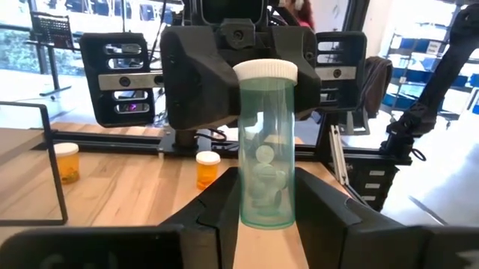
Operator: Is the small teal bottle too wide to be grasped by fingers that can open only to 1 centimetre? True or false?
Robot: true
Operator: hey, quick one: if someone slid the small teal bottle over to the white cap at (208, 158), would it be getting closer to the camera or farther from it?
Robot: farther
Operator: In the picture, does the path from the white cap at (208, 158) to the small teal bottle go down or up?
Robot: up
